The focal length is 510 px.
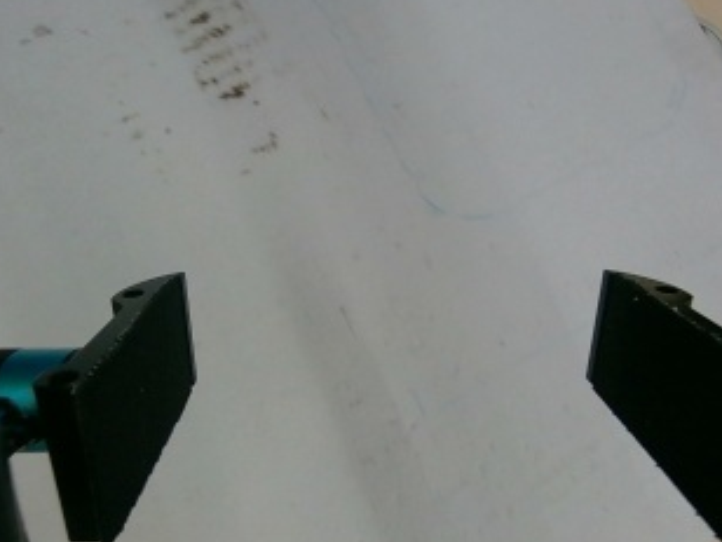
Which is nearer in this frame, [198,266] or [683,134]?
[198,266]

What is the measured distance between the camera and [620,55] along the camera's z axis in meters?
0.297

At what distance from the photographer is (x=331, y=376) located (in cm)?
24.4

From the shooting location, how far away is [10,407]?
0.068 m

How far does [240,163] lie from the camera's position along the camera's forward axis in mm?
254

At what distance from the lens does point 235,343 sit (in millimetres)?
240

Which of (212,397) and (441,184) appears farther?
(441,184)

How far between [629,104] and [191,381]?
290mm

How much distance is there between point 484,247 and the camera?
266mm

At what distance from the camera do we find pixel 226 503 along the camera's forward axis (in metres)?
0.228

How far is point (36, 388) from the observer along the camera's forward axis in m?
0.060

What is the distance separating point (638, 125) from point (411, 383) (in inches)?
7.61

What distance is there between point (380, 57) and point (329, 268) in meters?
0.119

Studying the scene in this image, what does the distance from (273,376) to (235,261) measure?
0.191 ft

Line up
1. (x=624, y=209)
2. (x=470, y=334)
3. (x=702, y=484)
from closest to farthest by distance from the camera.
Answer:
(x=702, y=484) → (x=470, y=334) → (x=624, y=209)

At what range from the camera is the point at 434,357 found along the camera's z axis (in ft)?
0.829

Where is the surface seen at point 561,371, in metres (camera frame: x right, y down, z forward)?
(0.101, 0.051, 0.261)

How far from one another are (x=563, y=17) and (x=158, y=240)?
0.840 ft

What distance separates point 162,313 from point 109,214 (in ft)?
0.588

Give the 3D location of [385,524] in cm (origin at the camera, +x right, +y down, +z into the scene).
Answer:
(1.1, 11.8, 23.7)

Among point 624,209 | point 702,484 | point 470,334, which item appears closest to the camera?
point 702,484

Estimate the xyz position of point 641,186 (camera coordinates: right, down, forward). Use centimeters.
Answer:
(15.3, -4.6, 28.5)
